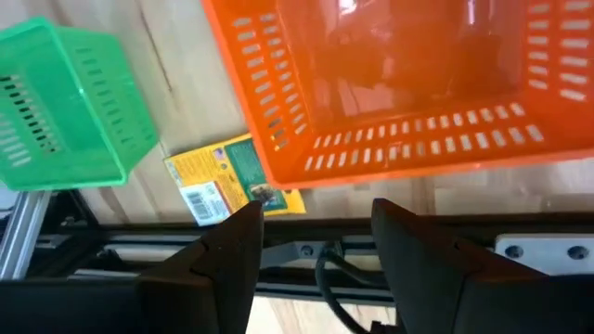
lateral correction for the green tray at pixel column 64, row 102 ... Left
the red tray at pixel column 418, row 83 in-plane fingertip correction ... 6.1 cm to the right, 3.8 cm up
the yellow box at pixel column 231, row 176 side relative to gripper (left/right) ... Left
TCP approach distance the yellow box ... 13.2 cm
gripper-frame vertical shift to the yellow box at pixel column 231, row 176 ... 4.0 cm down
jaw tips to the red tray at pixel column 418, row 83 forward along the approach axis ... 8.7 cm
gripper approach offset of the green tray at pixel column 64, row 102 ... 18.4 cm
